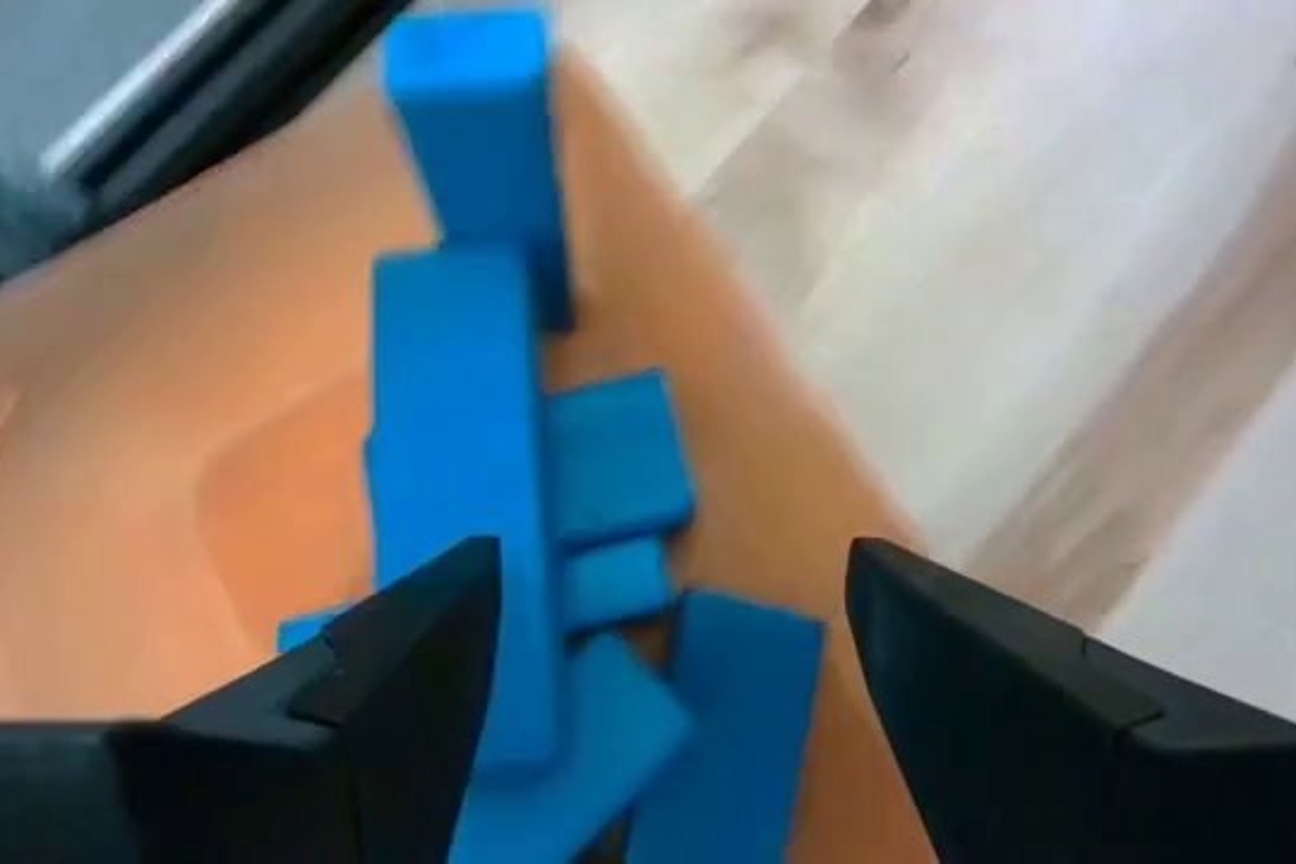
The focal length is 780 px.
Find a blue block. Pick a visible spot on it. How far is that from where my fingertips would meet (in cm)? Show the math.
Where the fingertips would meet: pixel (681, 576), depth ≈ 11.0 cm
Blue block: pixel (466, 58), depth ≈ 12.2 cm
Forward = object depth − fingertip depth = 12.2 − 11.0 = 1.2 cm
Right of the fingertips ≈ -3.3 cm
Down from the fingertips ≈ -7.9 cm
Distance = √(forward² + right² + down²) = √(1.2² + (-3.3)² + (-7.9)²) = 8.6 cm
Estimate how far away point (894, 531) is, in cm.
17.3
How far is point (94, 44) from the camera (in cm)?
19.9
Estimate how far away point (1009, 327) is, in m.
0.181
